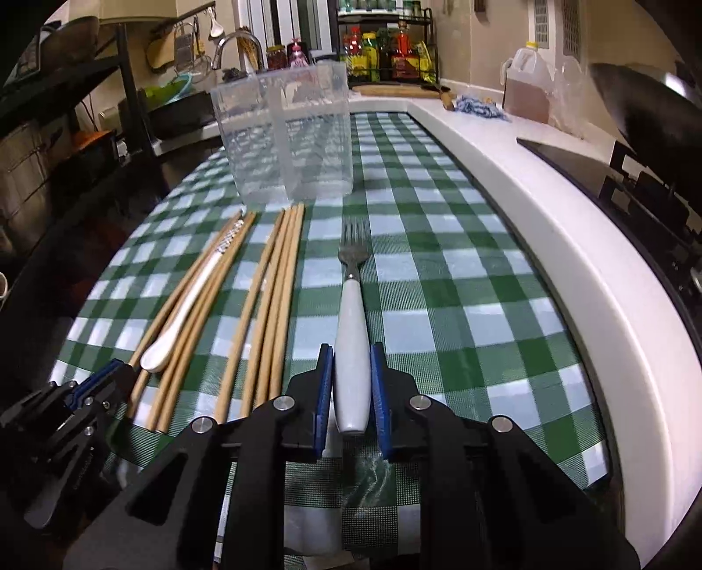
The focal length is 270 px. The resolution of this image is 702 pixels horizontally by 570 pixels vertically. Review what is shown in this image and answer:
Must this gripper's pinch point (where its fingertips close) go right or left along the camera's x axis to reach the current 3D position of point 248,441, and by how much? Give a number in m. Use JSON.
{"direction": "left", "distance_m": 0.029}

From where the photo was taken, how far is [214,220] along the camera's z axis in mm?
290

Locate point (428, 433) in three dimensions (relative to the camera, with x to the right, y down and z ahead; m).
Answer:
(0.022, 0.042, 0.067)

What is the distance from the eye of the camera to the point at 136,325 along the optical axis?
183mm

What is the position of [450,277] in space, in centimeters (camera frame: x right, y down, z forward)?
(7.7, -0.7, 19.8)

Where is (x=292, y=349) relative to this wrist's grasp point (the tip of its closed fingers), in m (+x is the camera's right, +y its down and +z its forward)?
(-0.038, 0.003, 0.036)

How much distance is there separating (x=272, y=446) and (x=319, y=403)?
0.082 feet

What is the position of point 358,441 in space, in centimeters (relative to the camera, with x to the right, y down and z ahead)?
(0.4, 8.0, 12.3)

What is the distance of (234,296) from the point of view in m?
0.198

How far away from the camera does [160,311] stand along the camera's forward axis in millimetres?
194

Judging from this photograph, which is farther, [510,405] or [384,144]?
[384,144]

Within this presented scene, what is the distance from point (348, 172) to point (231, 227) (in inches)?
5.63

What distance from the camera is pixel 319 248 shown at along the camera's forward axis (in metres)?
0.233

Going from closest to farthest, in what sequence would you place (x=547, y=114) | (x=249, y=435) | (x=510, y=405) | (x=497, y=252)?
(x=249, y=435), (x=510, y=405), (x=497, y=252), (x=547, y=114)

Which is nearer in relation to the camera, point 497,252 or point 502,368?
point 502,368

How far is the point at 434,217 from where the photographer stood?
0.257 metres

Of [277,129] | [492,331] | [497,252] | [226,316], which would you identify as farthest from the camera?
[277,129]

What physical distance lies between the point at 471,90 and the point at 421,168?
0.595 meters

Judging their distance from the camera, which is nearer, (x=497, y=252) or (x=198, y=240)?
(x=497, y=252)

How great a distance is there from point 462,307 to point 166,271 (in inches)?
10.91

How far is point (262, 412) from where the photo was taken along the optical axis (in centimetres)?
7.4

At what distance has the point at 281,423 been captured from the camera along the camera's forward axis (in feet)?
0.236

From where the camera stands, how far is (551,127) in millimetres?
488

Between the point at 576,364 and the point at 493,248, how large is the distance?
0.413ft

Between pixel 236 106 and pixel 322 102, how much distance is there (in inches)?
3.70

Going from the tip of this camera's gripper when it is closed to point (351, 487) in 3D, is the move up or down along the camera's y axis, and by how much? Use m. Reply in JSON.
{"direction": "down", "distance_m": 0.062}

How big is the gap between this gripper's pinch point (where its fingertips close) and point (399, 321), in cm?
5.7
